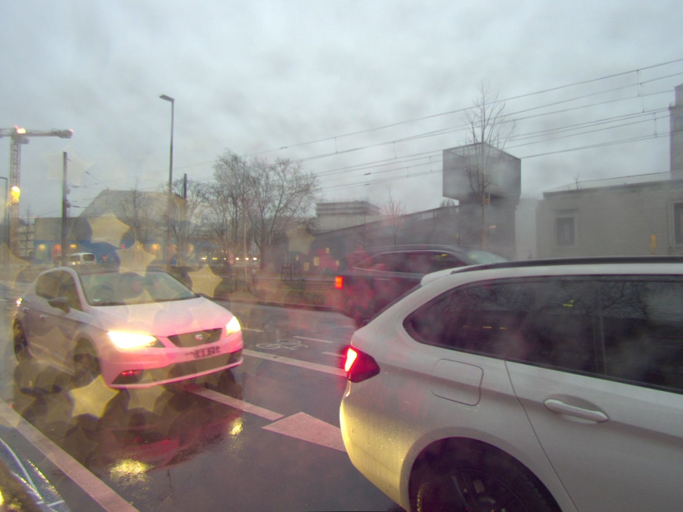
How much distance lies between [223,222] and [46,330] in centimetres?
6883

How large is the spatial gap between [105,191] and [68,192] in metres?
3.20

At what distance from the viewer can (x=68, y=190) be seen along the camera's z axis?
3410 cm

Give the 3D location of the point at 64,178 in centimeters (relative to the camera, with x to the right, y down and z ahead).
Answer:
(-2188, -598, 3460)

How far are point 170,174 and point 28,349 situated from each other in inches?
585

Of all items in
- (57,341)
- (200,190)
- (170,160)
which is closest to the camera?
(57,341)

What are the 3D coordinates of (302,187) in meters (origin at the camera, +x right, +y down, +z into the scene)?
(-6.99, -12.26, 78.09)

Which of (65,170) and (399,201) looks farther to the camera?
(65,170)

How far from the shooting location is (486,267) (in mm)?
2144

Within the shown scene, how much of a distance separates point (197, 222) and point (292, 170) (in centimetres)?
1925

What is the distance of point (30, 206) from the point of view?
37110 mm

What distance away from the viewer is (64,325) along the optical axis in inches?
202

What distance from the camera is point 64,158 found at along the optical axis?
34.5m

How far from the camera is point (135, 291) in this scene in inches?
261

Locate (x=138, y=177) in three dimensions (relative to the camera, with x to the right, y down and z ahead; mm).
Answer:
(-11385, -4300, 24454)

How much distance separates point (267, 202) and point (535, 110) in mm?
73373

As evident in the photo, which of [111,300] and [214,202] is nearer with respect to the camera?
[111,300]

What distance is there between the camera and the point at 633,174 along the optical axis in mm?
1762

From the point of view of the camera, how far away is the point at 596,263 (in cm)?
179

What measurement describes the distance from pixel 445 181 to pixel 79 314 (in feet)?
141

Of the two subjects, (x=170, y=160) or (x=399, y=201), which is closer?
(x=170, y=160)

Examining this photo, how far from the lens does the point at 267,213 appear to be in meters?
73.1

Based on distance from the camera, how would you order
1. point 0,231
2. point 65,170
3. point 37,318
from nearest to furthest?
point 37,318
point 65,170
point 0,231
